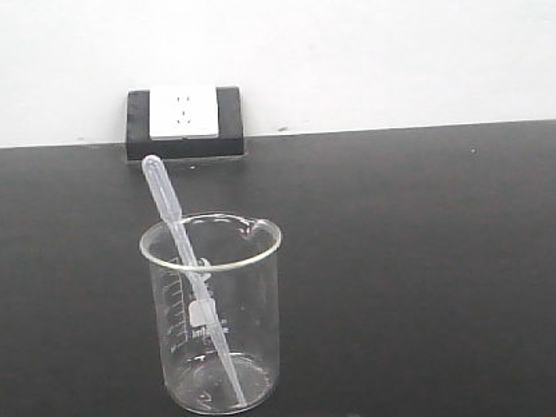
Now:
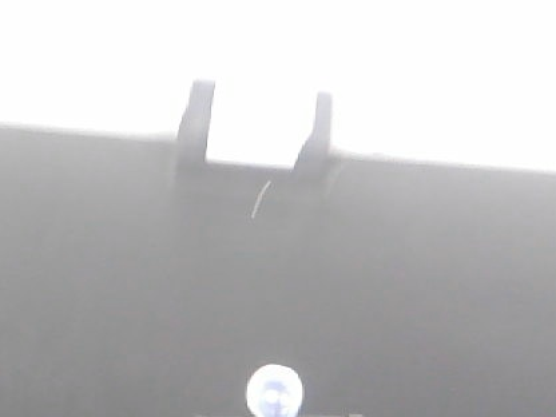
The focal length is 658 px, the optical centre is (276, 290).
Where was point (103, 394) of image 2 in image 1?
[93, 238]
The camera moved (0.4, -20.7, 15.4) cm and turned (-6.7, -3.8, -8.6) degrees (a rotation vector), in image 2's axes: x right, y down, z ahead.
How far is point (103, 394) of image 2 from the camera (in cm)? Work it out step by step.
Match in image 1: (93, 238)
Lens distortion: small
With the camera's turn undone = (93, 238) rotated by (6.7, 3.8, 8.6) degrees = (152, 137)
Parallax in y = 137 - 394 = -257 px
Pixels from centre = 137 - 290 = -153 px
Depth = (focal length * move down - pixels from centre * move ahead) / parallax = (658 * (-20.7) - (-153) * 15.4) / (-257) = (-13620.6 - (-2356.2)) / (-257) = -11264.4 / (-257) = 43.8 cm
